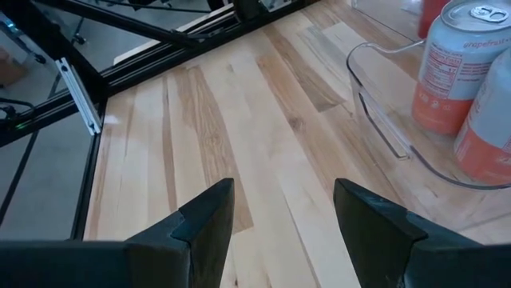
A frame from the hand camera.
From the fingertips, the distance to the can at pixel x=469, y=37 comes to 20 cm.
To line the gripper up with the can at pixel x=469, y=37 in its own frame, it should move 15 cm to the right and 6 cm up.
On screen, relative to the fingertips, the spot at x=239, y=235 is lower.
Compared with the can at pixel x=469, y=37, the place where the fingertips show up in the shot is lower.
